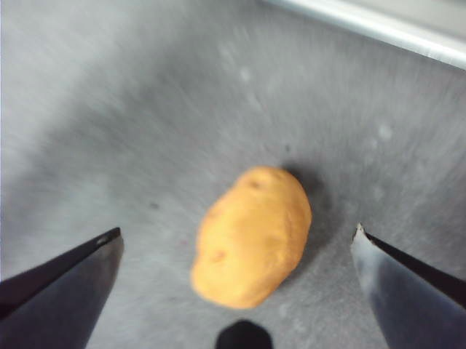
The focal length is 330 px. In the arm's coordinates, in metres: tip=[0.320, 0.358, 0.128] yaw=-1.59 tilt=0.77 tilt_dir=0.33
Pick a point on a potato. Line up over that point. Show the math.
Potato: at (253, 232)
Going straight down, the gripper lands at: (269, 252)
Error right in the image ≈ -0.008 m
Error up in the image ≈ 0.011 m
Image right, in the arm's axes = (cos(yaw), sin(yaw)) = (cos(-1.59), sin(-1.59)) = (-0.019, -1.000)
Image up, in the arm's axes = (-sin(yaw), cos(yaw)) = (1.000, -0.019)
Move = error right · image right + error up · image up = -0.008 · (-0.019, -1.000) + 0.011 · (1.000, -0.019) = (0.011, 0.008) m
New position = tip + move = (0.320, 0.358) + (0.011, 0.008) = (0.331, 0.366) m
Distance to move = √(0.011² + 0.008²) = 0.014 m
Lined up to begin with (within 0.02 m)? 0.014 < 0.02, so yes
